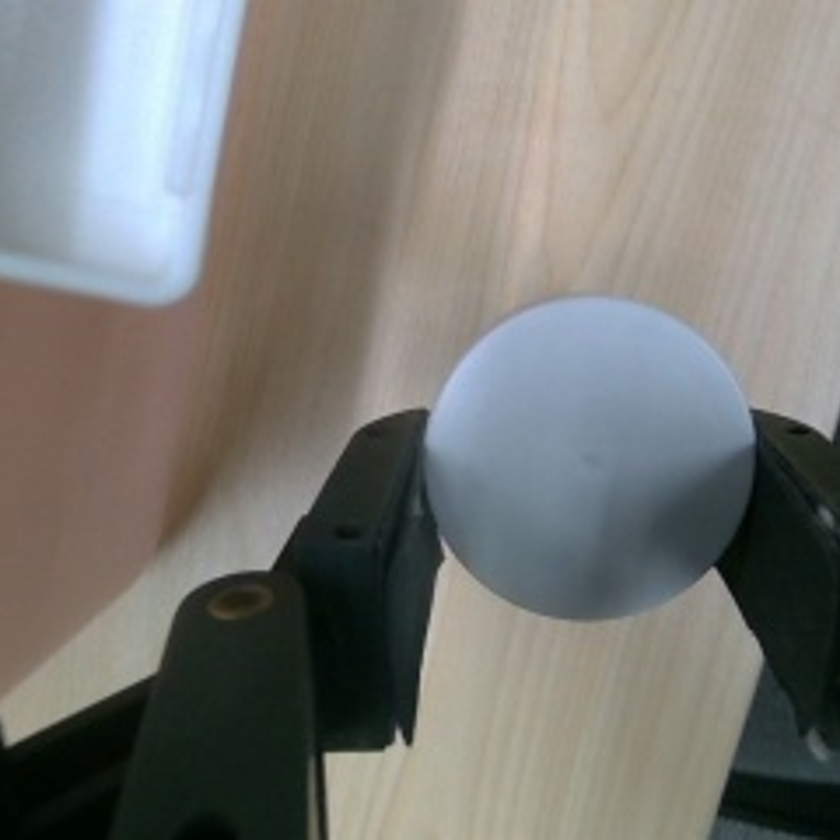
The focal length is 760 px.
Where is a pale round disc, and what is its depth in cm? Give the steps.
Location: (593, 428)
Edges: (425, 458), (754, 458)
Size in the image = 754 - 425 = 329 px
True size ~ 4.0 cm
Depth = focal length * true size / size in the image = 760 * 4.0 / 329 = 9.2 cm
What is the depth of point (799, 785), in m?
0.32
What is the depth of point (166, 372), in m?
0.16
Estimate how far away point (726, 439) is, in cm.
9.1
